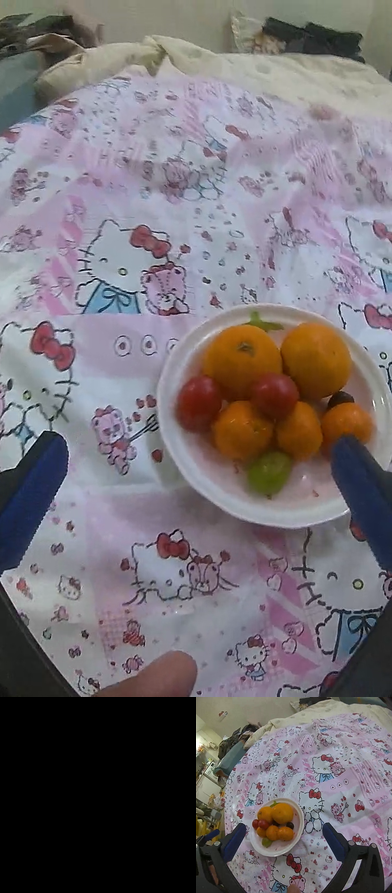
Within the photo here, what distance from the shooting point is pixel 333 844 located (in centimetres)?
8.0

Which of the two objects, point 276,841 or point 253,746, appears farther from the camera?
point 253,746

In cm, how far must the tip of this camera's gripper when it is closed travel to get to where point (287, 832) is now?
11.4

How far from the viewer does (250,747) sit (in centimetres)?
59.0

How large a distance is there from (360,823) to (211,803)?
7.526ft

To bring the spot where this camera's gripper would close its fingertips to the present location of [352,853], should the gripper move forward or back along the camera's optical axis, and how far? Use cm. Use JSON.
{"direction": "back", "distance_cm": 7.6}

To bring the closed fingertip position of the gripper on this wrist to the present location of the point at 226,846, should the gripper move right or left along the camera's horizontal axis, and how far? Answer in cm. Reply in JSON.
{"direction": "left", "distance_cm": 4.6}

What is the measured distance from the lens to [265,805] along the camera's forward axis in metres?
0.33

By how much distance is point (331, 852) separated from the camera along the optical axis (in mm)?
174

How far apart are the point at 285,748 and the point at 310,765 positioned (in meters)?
0.21

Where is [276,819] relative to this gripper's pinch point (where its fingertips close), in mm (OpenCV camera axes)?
(-38, 30, 131)

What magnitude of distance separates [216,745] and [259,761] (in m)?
3.10

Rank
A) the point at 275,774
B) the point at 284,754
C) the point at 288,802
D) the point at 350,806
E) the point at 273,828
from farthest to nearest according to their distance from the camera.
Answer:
the point at 284,754, the point at 275,774, the point at 288,802, the point at 273,828, the point at 350,806

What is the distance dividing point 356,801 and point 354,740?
298 millimetres

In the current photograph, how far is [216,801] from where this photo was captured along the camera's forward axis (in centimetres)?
148.2

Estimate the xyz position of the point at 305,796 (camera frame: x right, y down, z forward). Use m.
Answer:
(0.035, 0.005, 0.291)

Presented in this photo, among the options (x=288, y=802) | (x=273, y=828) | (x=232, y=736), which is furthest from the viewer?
(x=232, y=736)

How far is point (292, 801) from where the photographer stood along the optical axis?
291mm

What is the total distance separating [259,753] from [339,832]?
2.089 ft

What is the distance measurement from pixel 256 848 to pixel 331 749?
1.487 ft

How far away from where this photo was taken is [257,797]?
382 millimetres

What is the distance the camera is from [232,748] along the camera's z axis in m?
0.59

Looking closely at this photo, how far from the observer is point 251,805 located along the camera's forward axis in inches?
14.47

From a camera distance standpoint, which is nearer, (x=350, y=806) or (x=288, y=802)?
(x=350, y=806)

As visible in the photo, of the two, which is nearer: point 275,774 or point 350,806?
point 350,806

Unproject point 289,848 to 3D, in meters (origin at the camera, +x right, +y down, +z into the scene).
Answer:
(-0.010, 0.132, 0.205)

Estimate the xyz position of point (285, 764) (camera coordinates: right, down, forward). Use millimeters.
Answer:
(-35, -139, 407)
